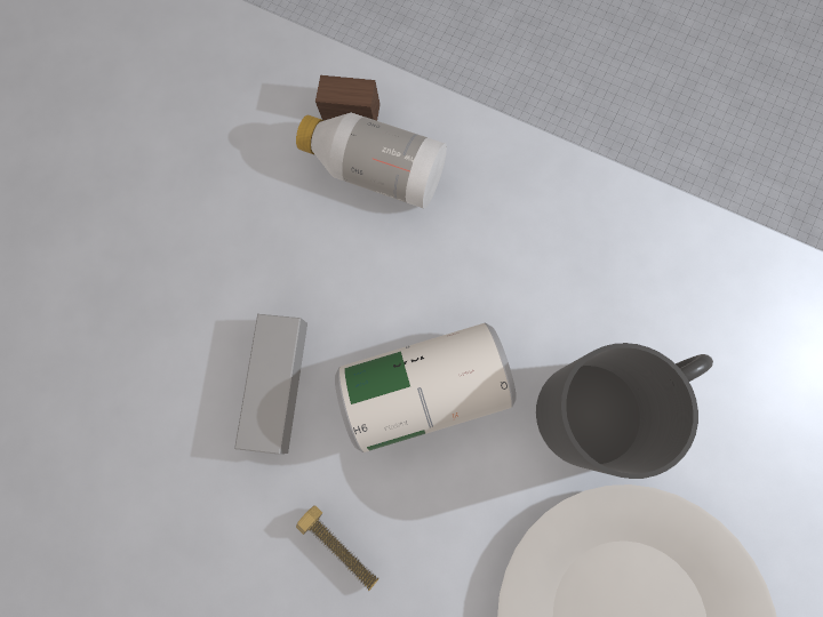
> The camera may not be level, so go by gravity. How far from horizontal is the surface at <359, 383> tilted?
24 degrees.
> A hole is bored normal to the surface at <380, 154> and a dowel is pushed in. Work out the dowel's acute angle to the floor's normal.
19 degrees.
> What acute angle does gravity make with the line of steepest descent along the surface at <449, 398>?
63 degrees.
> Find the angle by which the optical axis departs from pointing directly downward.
13 degrees.
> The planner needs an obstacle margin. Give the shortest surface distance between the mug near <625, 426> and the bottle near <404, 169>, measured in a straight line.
16.9 centimetres.
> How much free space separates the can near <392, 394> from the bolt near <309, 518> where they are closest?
5.8 centimetres.
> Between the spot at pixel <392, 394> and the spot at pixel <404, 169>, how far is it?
17.6 centimetres.
